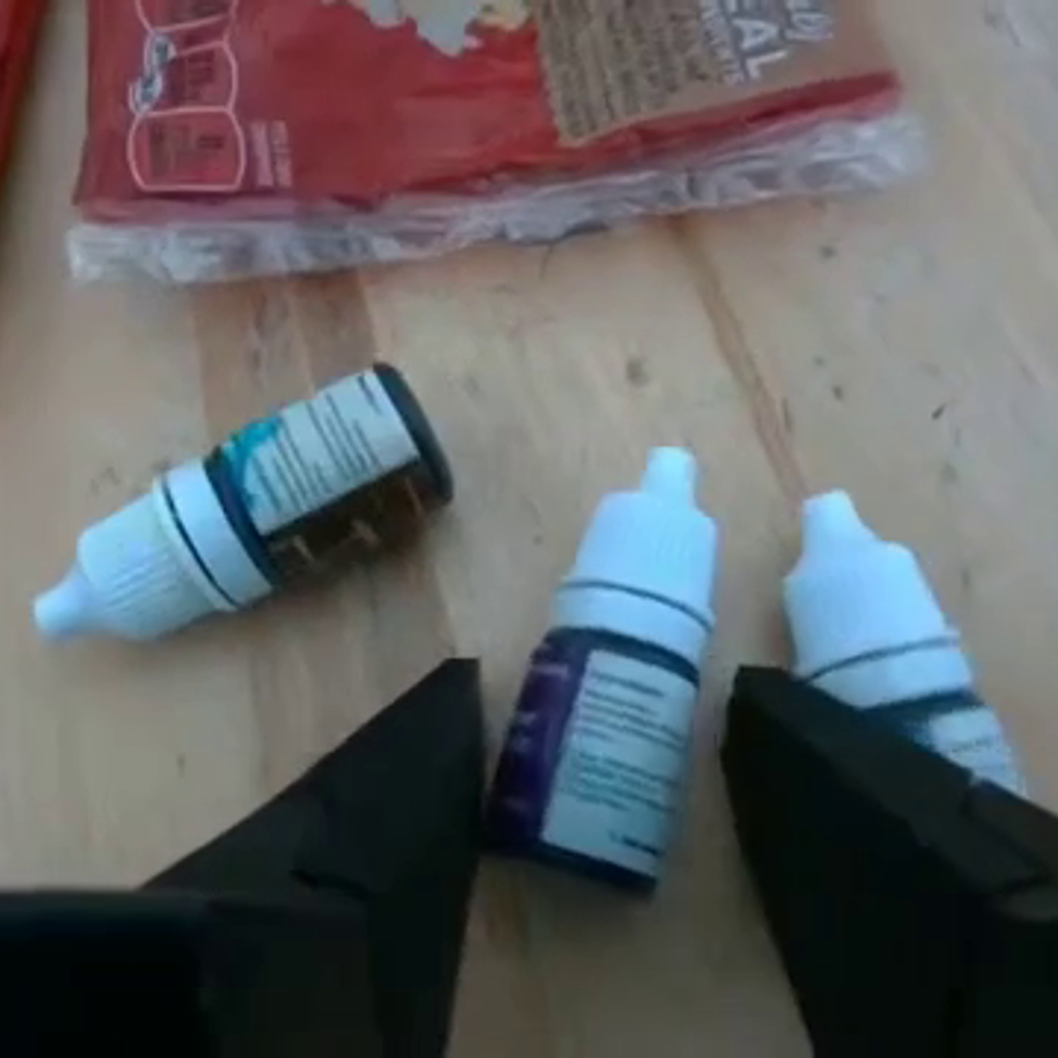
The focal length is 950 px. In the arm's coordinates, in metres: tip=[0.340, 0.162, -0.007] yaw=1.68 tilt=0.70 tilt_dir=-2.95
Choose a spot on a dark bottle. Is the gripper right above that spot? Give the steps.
Dark bottle: at (248, 506)
Spot straight below the gripper: (601, 698)
Offset right in the picture ~ -0.036 m
Offset up in the picture ~ 0.016 m
Picture right, in the arm's axes = (cos(yaw), sin(yaw)) = (cos(1.68), sin(1.68)) = (-0.109, 0.994)
Picture up, in the arm's axes = (-sin(yaw), cos(yaw)) = (-0.994, -0.109)
Move = offset right * picture right + offset up * picture up = -0.036 * (-0.109, 0.994) + 0.016 * (-0.994, -0.109) = (-0.012, -0.038) m
Target = tip + move = (0.340, 0.162) + (-0.012, -0.038) = (0.328, 0.124) m
Distance to move = sqrt((-0.012)**2 + (-0.038)**2) = 0.040 m
Lined up (within 0.02 m)? 0.040 >= 0.02, so no
